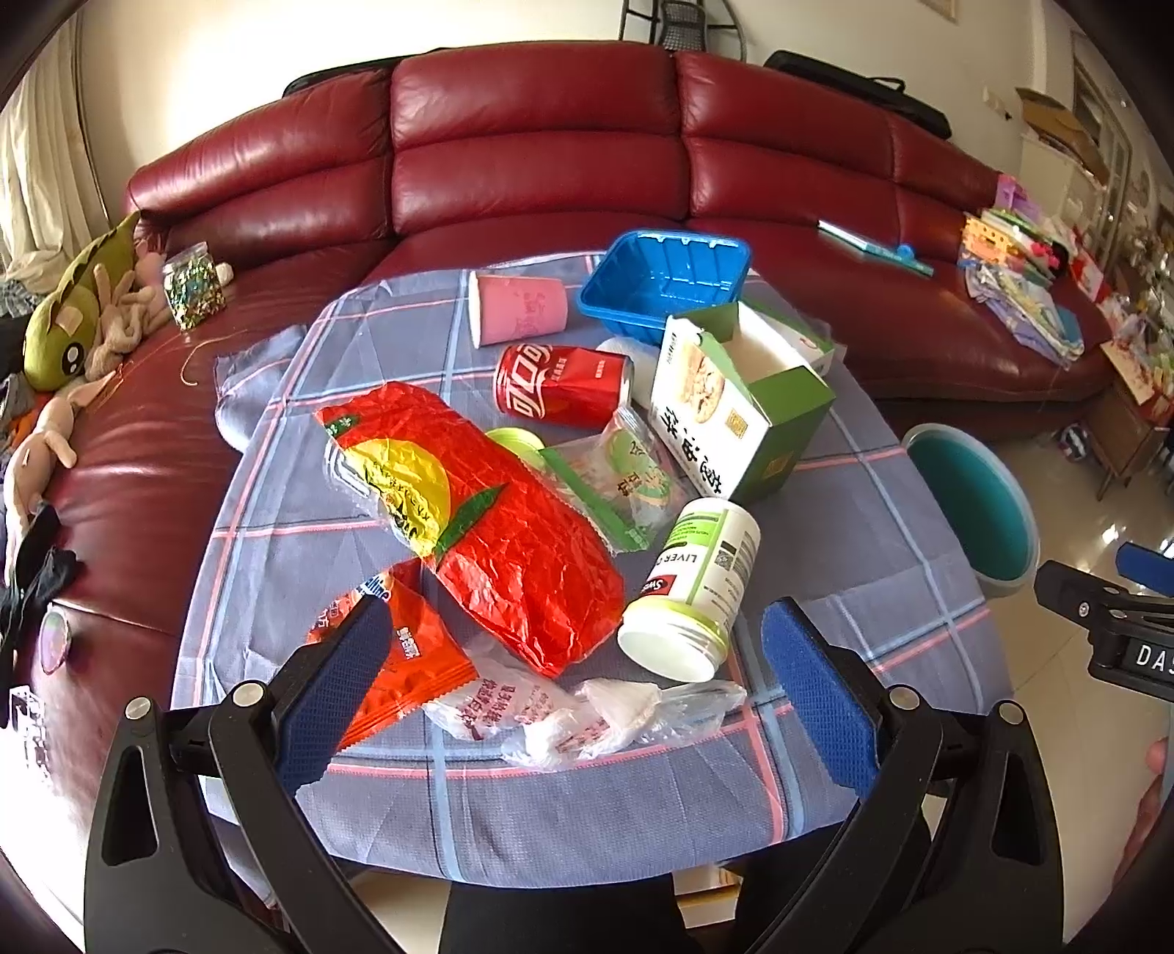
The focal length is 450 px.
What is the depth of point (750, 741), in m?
0.20
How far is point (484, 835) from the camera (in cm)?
16.5
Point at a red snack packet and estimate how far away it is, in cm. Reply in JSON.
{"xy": [527, 564], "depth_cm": 20.6}
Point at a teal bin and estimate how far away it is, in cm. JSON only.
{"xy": [960, 478], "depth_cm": 44.0}
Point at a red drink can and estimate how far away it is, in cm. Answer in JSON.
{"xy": [540, 382], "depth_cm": 30.8}
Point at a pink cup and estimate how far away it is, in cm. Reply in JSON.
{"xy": [507, 310], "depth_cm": 38.3}
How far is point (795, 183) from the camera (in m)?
0.90
